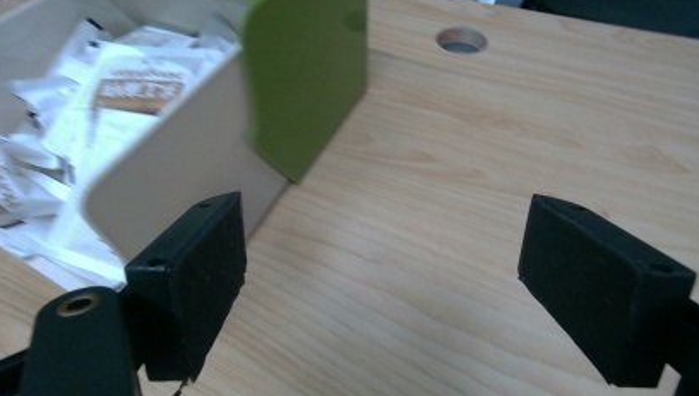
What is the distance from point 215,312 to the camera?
79 mm

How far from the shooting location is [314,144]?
0.27 metres

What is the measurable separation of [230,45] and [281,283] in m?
0.14

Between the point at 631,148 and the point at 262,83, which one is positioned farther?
the point at 631,148

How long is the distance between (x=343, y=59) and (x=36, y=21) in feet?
0.58

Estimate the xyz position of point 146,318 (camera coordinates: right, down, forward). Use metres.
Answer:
(-0.036, 0.022, 0.066)

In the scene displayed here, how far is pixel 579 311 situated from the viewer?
0.261 feet

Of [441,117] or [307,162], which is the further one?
[441,117]

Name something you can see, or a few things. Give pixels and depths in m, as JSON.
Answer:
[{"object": "green lid", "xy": [304, 71], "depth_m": 0.219}, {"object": "box", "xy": [175, 156], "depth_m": 0.152}, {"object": "packet", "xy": [146, 79], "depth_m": 0.190}]

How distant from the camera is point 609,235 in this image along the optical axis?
0.07 metres

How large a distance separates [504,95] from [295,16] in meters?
0.20

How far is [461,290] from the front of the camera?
0.21 meters

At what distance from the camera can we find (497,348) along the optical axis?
0.19 metres

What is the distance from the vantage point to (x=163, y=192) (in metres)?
0.15

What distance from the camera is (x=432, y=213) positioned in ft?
0.81

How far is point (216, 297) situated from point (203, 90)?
103 mm

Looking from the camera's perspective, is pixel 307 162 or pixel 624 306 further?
pixel 307 162

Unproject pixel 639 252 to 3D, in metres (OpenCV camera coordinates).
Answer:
(0.054, 0.010, 0.070)
